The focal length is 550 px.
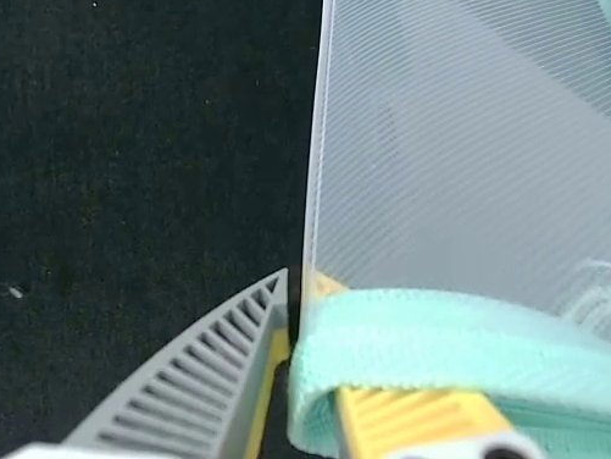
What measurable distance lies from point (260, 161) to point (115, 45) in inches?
2.86

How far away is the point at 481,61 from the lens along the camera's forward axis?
22.5 cm

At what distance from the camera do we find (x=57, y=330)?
22.8cm

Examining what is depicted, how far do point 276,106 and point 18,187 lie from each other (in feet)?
0.347

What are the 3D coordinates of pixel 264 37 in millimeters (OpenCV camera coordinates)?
(-17, -77, 220)

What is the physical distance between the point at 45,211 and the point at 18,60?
0.060 m

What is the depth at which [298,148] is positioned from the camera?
225 mm

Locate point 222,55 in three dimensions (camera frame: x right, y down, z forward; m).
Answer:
(-0.033, -0.070, 0.220)

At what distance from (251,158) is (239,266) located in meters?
0.045

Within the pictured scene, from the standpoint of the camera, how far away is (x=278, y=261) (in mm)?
229

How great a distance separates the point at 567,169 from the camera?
211mm

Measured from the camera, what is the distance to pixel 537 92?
0.221 metres

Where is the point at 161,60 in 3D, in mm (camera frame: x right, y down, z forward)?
(-57, -67, 220)

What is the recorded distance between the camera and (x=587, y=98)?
21.9 centimetres

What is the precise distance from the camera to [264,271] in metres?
0.229

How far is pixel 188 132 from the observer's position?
0.223m

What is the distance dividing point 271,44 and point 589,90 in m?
0.130

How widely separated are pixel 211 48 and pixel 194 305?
0.340ft
